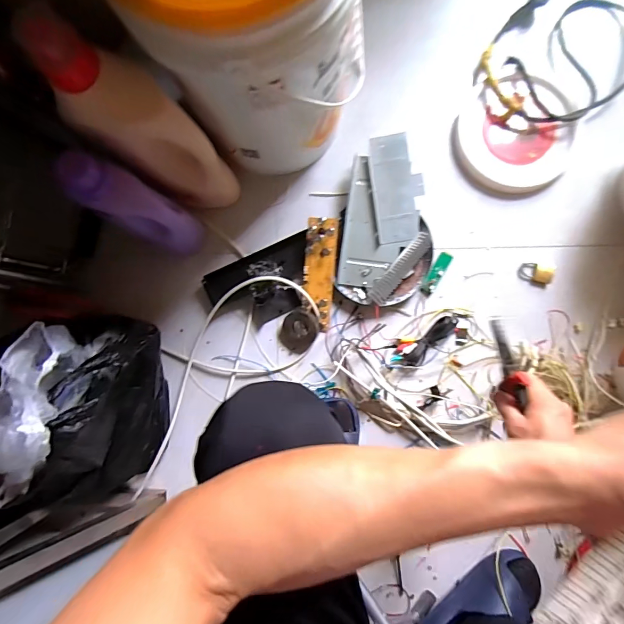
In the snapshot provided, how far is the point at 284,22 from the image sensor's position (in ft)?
1.324

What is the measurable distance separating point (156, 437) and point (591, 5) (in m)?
1.100

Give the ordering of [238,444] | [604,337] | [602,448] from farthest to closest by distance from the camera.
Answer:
[604,337] > [238,444] > [602,448]

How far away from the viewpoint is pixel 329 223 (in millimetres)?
690

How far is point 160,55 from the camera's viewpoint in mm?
462

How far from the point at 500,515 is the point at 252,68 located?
485 mm

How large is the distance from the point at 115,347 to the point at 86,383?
8.2 cm

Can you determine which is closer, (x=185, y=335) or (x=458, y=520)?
(x=458, y=520)

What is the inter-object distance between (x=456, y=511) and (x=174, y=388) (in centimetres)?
62.1

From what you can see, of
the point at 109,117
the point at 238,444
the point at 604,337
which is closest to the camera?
the point at 238,444

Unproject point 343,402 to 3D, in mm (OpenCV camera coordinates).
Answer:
(59, 168, 703)

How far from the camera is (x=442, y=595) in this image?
0.669 m

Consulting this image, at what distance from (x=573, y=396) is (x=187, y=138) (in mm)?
761

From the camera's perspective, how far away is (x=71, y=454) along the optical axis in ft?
1.701

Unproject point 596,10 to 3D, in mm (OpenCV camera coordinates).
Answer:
(507, -535, 694)

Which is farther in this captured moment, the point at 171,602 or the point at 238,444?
the point at 238,444

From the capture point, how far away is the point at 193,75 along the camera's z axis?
0.485 metres

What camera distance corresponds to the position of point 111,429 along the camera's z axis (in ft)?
1.969

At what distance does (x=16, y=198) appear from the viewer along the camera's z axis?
2.040 ft

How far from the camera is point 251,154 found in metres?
0.674

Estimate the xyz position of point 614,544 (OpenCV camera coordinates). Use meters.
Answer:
(0.189, 0.146, 0.230)

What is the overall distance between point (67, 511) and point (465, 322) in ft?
2.663
